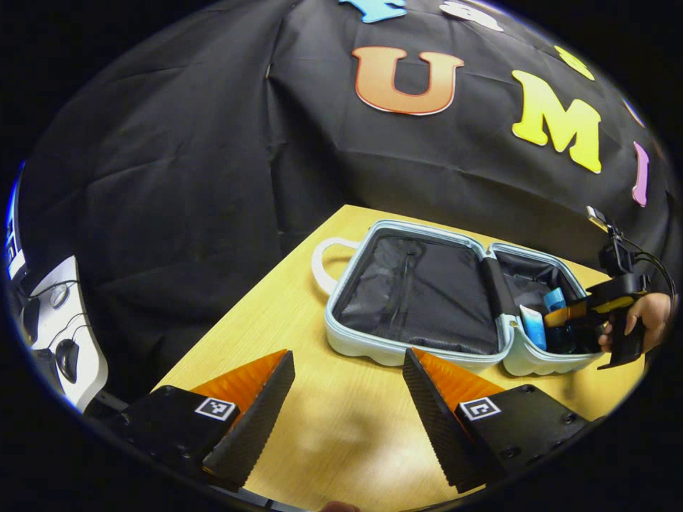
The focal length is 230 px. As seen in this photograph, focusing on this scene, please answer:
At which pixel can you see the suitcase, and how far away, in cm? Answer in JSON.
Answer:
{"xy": [356, 341], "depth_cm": 20.5}

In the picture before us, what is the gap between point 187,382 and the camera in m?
0.169

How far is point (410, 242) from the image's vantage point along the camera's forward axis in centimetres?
41.4

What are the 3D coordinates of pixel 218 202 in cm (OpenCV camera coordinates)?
(-36.9, -18.2, 59.1)

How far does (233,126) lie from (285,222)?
411 mm

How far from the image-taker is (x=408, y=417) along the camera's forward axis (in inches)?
6.48

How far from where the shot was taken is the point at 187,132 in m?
0.421

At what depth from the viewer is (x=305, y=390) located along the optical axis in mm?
195

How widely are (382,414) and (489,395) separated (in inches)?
5.87

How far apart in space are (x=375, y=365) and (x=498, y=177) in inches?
22.94

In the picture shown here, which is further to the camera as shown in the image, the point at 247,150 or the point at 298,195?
the point at 298,195

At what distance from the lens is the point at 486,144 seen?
431 mm

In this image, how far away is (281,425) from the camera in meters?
0.153

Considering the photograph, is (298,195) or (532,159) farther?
(298,195)

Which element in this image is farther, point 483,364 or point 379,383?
point 379,383

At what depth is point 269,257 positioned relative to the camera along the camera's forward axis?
0.786 m

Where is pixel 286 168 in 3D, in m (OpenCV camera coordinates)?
(-0.176, -0.310, 0.654)

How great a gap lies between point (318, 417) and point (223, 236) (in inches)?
25.40

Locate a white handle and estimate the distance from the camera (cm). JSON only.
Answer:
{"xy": [317, 267], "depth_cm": 31.6}
